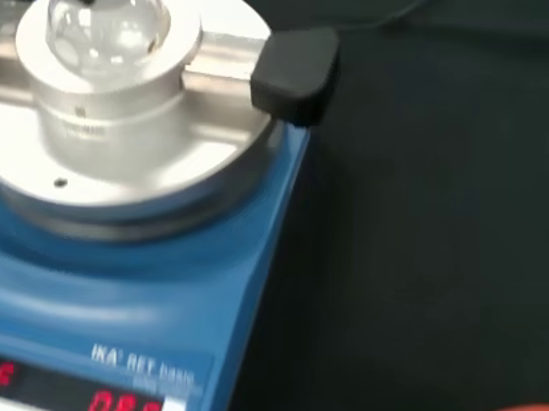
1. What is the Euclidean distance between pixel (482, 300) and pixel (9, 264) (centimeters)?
approx 21.6 centimeters
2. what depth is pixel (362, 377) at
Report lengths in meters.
0.370 meters from the camera.
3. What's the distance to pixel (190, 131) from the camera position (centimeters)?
Looks like 33.6 centimeters.
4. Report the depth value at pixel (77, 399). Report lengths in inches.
I'd estimate 12.4 inches.
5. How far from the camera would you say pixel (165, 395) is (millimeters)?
The camera is 313 millimeters from pixel (165, 395).
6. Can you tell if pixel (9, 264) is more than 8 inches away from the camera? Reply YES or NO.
YES
